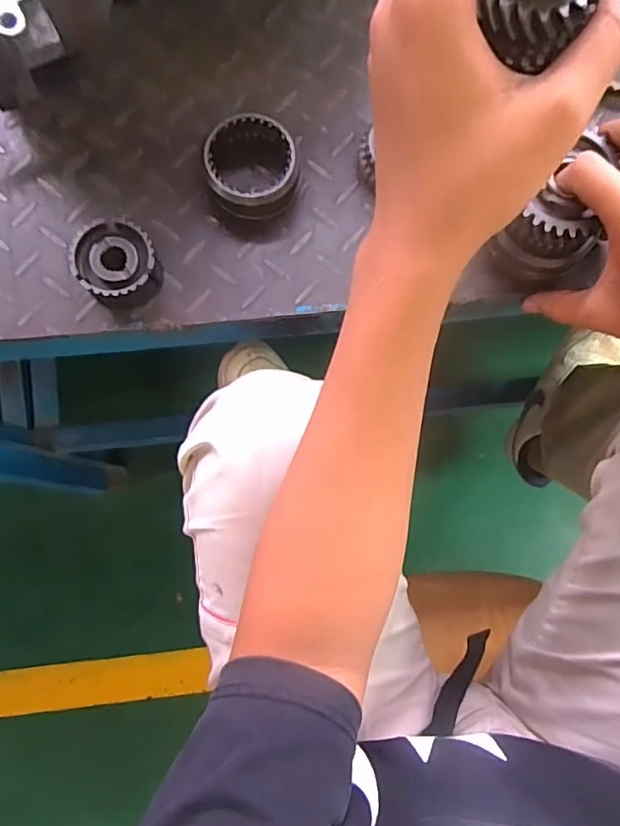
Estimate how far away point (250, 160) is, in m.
0.372
